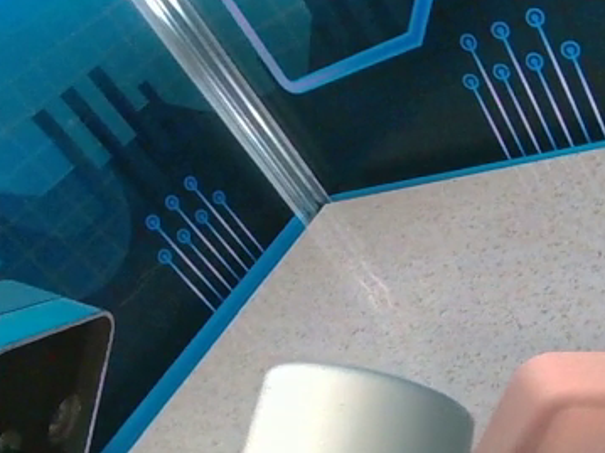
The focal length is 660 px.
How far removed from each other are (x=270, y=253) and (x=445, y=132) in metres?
0.29

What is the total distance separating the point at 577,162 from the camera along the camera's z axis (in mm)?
599

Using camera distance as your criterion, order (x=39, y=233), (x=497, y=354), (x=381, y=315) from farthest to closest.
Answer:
(x=39, y=233), (x=381, y=315), (x=497, y=354)

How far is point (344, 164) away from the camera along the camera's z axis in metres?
0.88

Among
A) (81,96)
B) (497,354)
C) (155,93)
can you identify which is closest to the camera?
(497,354)

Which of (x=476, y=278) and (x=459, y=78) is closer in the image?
(x=476, y=278)

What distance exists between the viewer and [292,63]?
80.9 centimetres

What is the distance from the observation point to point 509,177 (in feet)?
2.14

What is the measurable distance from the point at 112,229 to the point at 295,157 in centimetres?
26.8

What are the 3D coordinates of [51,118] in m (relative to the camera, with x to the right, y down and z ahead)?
(-0.272, -0.116, 0.750)

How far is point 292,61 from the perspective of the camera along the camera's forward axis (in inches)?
31.75

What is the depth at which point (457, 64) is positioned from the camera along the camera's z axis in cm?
67.3

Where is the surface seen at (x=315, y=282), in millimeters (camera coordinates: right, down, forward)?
(15, 62, 723)

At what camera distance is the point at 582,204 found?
21.32 inches

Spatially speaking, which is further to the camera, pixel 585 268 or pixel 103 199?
pixel 103 199

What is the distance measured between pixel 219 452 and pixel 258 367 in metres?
0.10

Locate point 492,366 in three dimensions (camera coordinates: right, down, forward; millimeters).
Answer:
(135, 99, 452)

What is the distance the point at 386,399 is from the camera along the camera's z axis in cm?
6.8

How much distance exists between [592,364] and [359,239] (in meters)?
0.41

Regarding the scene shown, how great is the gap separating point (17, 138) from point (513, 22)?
1.690ft

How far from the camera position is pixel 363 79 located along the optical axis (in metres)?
0.76

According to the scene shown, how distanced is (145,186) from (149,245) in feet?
0.23
